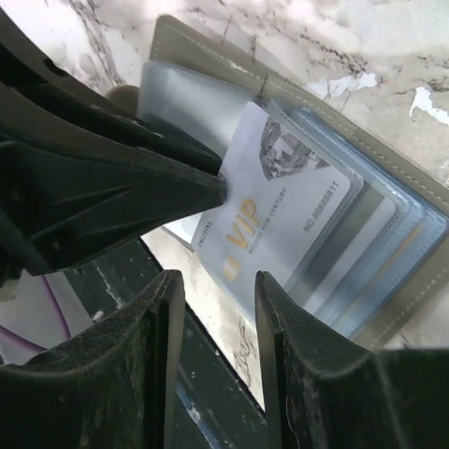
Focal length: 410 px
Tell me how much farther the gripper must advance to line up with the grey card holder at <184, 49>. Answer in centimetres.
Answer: 11.5
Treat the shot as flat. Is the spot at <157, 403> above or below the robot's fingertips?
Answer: below
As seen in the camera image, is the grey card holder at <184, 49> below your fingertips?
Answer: no
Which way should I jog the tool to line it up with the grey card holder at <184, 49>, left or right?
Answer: left
